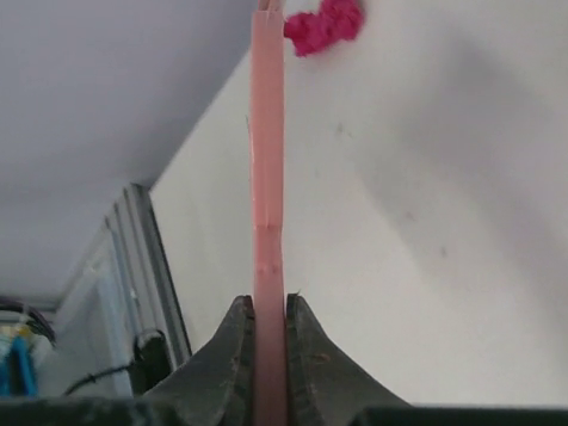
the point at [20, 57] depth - 48.9 cm
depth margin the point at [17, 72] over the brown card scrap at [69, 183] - not in view
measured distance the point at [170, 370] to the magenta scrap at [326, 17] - 36.7 cm
